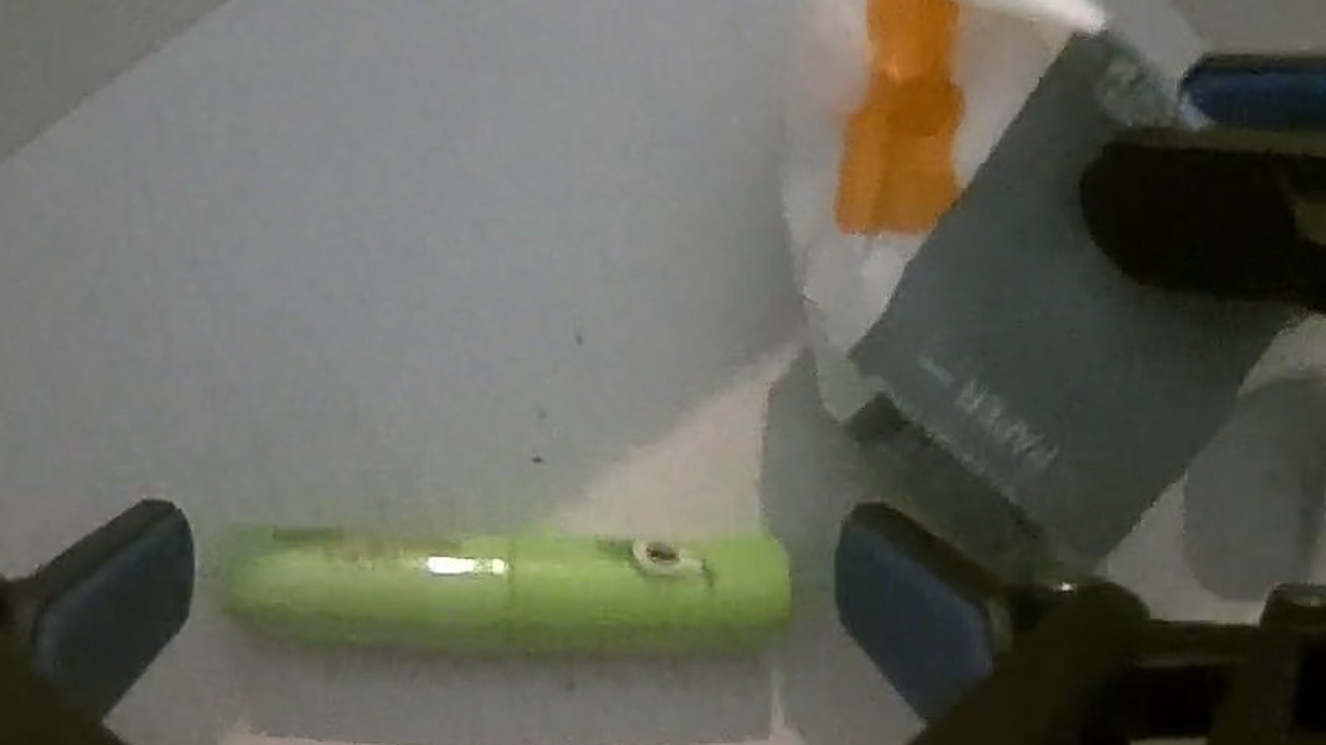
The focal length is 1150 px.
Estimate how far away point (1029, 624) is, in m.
0.09
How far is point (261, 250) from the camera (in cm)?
17.2
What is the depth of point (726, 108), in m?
0.18
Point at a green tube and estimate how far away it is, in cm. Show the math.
Pixel: (465, 596)
Edges: (225, 589), (789, 594)
Size in the image = √((789 − 225)² + (594 − 589)²) = 564 px
Physical size ≈ 7.6 cm
Depth = focal length × physical size / size in the image = 1150 × 7.6 / 564 = 15.5 cm
